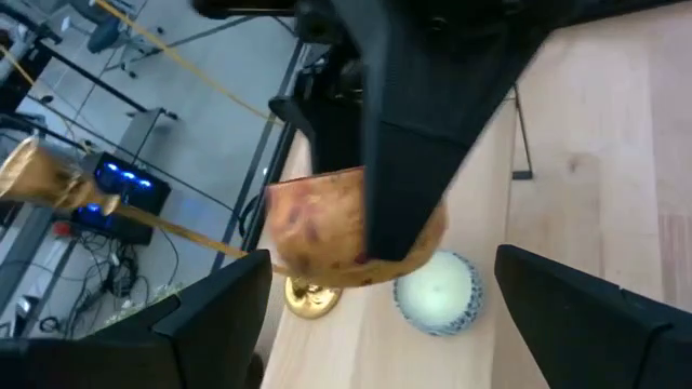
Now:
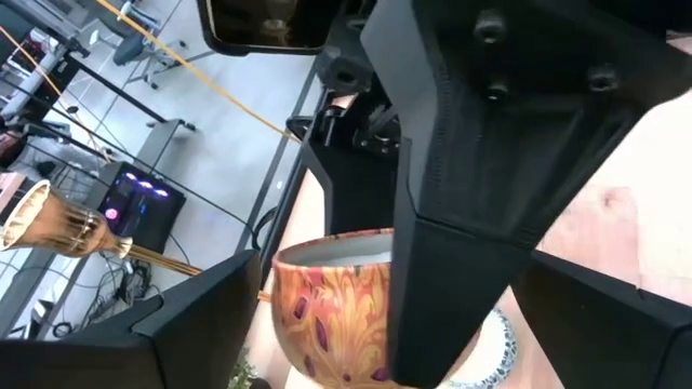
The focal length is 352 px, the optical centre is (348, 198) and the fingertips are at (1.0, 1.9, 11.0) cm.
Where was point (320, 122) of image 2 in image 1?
[300, 80]
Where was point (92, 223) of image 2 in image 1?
[79, 177]
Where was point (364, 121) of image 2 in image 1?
[338, 77]
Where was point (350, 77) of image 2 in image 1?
[321, 30]
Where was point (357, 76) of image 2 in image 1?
[327, 29]
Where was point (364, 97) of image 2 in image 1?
[335, 54]
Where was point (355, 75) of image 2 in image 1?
[325, 28]
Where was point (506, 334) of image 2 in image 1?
[472, 280]
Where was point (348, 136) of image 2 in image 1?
[325, 91]
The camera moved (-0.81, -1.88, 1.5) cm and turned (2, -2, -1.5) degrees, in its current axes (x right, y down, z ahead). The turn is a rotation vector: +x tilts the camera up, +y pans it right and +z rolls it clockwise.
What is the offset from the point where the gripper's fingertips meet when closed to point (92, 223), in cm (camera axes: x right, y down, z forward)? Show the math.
Same point in image 1: (79, 177)
Lens distortion: small
Corrected for the turn = (79, 177) rotated by (-2, 2, 1.5) degrees = (99, 183)
Disparity in y = 183 - 223 = -40 px
Pixels from centre = 183 - 198 = -15 px
Depth = (focal length * move down - pixels from centre * move ahead) / disparity = (352 * (-1.88) - (-15) * 1.5) / (-40) = (-661.76 - (-22.5)) / (-40) = -639.26 / (-40) = 16.0 cm
Right of the camera: about -11.8 cm
Down from the camera: about 1.2 cm
From the fingertips = (right, down, depth) - fingertips = (-11.8, 1.2, 16.0) - (1.0, 1.9, 11.0) = (-12.8, -0.7, 5.0) cm
If I closed now, would that point be between the fingertips? no
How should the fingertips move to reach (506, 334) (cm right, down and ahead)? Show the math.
Same point in image 1: (472, 280)
Lens distortion: small
Corrected for the turn = (472, 280) rotated by (-2, 2, 1.5) degrees = (485, 298)
Disparity in y = 298 - 334 = -36 px
Pixels from centre = 298 - 198 = 100 px
Depth = (focal length * move down - pixels from centre * move ahead) / disparity = (352 * (-1.88) - 100 * 1.5) / (-36) = (-661.76 - 150) / (-36) = -811.76 / (-36) = 22.5 cm
Right of the camera: about 10.2 cm
Down from the camera: about 8.9 cm
From the fingertips = (right, down, depth) - fingertips = (10.2, 8.9, 22.5) - (1.0, 1.9, 11.0) = (9.2, 7.0, 11.5) cm
If I closed now, would that point be between the fingertips? no
